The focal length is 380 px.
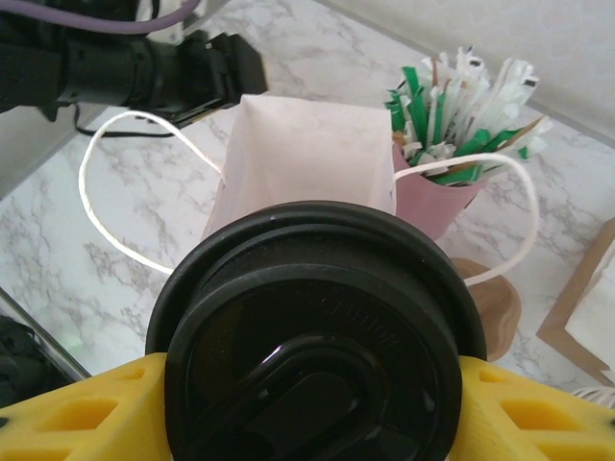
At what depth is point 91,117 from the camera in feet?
2.043

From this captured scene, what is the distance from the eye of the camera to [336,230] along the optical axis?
0.091 metres

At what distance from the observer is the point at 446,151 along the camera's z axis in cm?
33.5

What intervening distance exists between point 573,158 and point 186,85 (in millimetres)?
560

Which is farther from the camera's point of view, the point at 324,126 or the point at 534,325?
the point at 534,325

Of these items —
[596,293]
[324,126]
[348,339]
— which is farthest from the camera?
[596,293]

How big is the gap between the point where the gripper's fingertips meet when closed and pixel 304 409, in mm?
9

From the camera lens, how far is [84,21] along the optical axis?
23.0cm

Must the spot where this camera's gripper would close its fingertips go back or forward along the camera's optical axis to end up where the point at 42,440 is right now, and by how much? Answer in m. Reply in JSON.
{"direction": "back", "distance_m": 0.035}

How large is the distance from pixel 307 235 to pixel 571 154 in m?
0.636

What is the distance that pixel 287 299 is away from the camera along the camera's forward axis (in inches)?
3.26

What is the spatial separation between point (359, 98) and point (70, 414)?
2.041ft

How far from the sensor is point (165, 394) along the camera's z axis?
0.087m

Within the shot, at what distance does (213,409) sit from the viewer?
0.086m

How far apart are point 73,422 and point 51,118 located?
0.882ft

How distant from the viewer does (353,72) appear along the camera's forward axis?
25.30 inches

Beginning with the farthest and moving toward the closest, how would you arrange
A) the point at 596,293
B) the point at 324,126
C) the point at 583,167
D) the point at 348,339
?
1. the point at 583,167
2. the point at 596,293
3. the point at 324,126
4. the point at 348,339

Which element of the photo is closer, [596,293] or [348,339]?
[348,339]

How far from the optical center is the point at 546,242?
52.0 centimetres

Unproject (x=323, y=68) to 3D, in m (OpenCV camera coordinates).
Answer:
(0.027, -0.283, 0.648)

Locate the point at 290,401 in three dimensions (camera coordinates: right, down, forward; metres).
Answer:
(-0.004, 0.038, 0.085)

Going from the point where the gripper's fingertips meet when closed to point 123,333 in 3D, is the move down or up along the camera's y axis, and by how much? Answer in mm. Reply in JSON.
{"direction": "down", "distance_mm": 95}

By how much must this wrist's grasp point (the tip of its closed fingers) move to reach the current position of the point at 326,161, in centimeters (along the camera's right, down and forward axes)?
(1.6, -9.7, 23.5)

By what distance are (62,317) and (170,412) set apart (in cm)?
51.5

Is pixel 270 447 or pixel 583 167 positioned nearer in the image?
pixel 270 447

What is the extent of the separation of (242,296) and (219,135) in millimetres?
562

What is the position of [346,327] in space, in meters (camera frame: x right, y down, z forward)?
(0.009, 0.021, 0.084)
